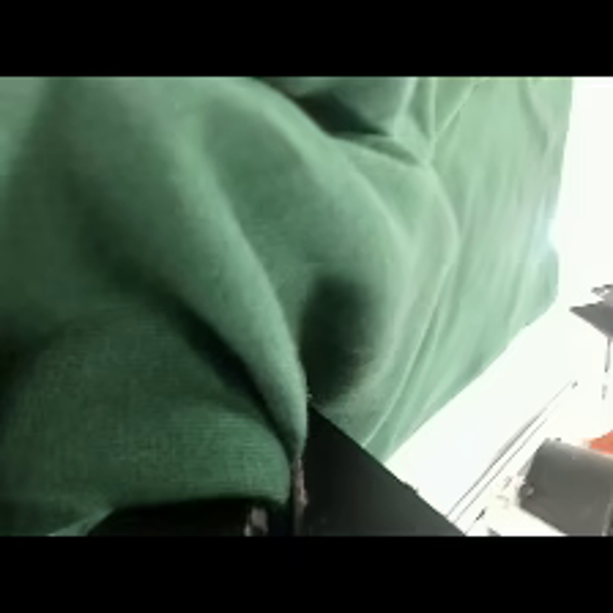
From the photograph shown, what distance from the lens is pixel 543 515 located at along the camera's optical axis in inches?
21.41

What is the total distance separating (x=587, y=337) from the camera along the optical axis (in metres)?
0.74

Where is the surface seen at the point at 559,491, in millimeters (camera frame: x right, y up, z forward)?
(230, -146, 550)

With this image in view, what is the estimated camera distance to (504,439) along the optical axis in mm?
567

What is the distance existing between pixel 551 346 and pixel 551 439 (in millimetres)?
88

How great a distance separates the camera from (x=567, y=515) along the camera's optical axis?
531 millimetres

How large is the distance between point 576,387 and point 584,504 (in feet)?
0.70

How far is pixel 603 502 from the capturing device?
522 mm

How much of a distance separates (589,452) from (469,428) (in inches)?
6.49

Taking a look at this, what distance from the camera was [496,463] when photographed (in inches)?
21.88

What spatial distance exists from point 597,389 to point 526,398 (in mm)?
221

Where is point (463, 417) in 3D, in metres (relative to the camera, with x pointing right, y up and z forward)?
(0.128, -0.072, 0.471)

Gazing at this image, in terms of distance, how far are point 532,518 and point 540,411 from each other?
0.13 metres

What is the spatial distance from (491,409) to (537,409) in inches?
5.79

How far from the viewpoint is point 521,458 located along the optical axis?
22.67 inches

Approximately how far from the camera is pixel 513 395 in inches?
21.94

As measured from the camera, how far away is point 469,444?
492 mm

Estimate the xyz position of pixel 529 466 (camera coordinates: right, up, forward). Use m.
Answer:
(0.217, -0.133, 0.582)
